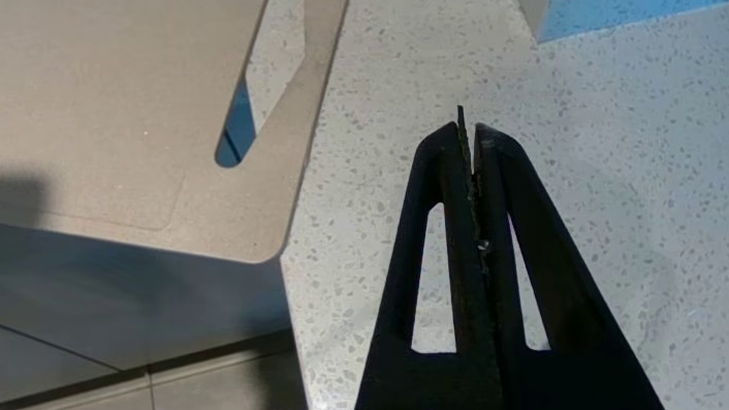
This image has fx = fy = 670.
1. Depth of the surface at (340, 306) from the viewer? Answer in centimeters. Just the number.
33.5
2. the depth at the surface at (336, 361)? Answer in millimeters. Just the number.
326
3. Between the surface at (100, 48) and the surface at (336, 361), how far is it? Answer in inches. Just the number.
8.9
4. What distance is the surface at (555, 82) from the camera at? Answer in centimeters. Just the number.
37.3
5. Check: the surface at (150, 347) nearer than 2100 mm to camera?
yes
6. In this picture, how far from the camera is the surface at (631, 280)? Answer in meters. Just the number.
0.332
